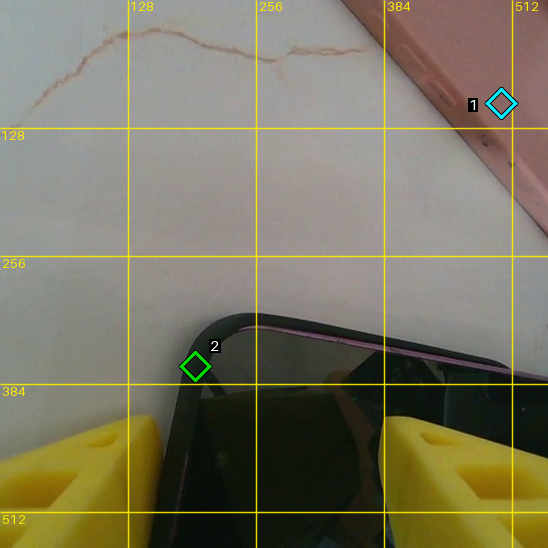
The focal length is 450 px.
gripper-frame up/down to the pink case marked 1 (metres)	0.059 up
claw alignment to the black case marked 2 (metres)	0.015 to the left, 0.016 up
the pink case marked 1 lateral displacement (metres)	0.079 to the right
